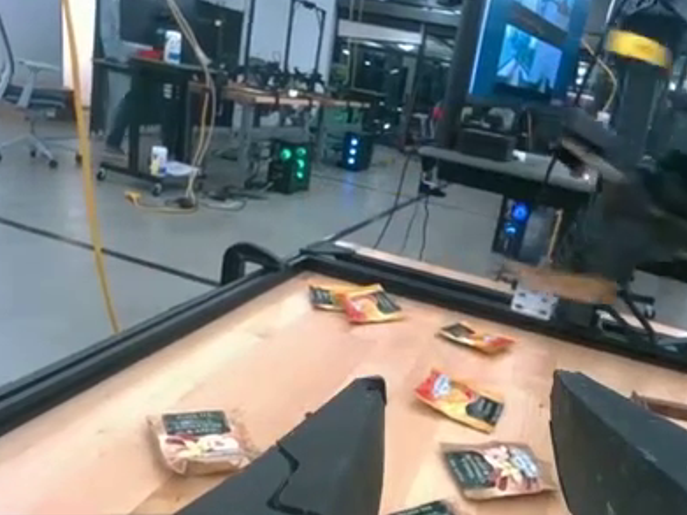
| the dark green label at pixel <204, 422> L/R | Left |
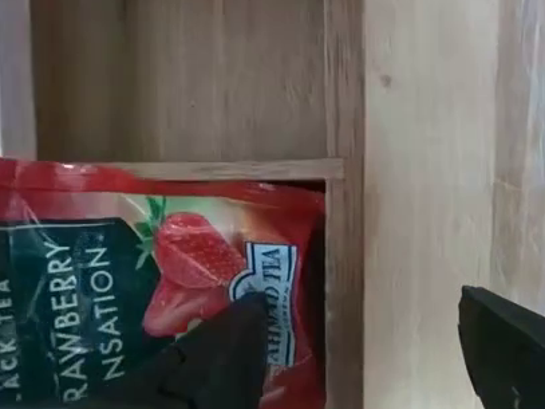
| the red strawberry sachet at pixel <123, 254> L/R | Left |
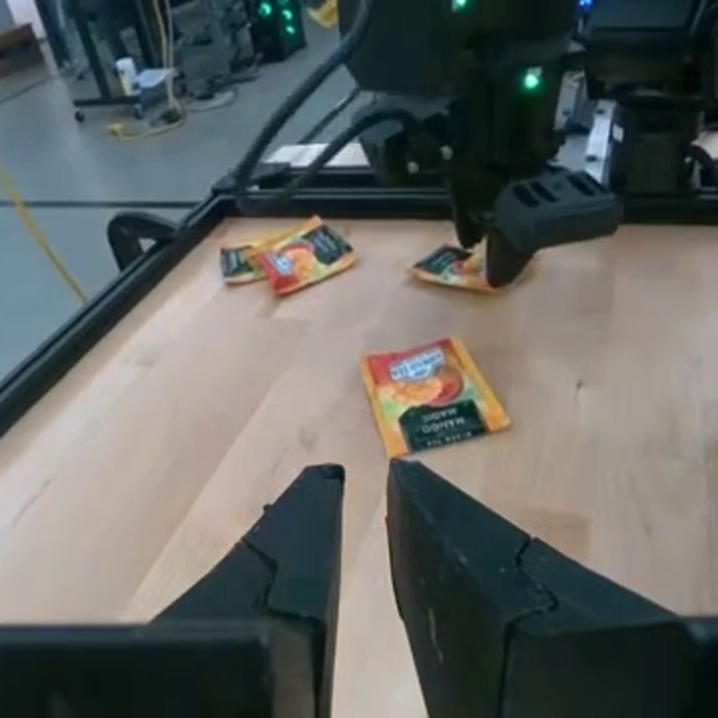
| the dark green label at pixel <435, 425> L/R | Right |
